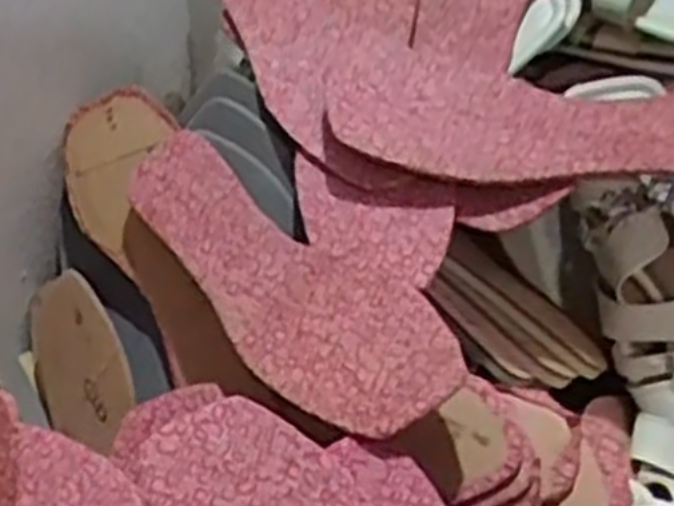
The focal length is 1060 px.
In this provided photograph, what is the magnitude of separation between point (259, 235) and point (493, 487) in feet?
0.60

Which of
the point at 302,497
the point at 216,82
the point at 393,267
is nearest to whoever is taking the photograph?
the point at 302,497

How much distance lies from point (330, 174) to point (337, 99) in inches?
1.65

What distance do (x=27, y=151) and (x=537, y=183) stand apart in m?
0.31

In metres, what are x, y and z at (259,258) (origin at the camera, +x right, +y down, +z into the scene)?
(-0.042, 0.003, 0.575)

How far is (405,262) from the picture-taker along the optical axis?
56.5 cm

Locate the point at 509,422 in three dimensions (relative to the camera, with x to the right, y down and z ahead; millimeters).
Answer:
(85, 84, 529)

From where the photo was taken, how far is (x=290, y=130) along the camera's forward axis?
619mm

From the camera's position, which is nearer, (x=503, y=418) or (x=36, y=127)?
(x=503, y=418)

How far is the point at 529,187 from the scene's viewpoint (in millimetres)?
579

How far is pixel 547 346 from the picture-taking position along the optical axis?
619 mm

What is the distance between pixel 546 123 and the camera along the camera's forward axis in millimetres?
590

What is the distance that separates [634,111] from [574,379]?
157 mm

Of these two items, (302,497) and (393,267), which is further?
(393,267)

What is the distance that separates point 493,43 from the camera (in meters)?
0.64

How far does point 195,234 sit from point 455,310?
0.515 feet

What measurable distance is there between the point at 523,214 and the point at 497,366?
9.0 cm

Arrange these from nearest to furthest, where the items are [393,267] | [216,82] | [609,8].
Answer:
1. [393,267]
2. [216,82]
3. [609,8]

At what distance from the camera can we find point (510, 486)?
524mm

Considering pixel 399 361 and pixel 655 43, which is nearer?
pixel 399 361

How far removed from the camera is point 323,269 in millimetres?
563

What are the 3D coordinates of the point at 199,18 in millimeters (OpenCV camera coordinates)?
(-95, -162, 730)

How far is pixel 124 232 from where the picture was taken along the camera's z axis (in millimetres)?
634
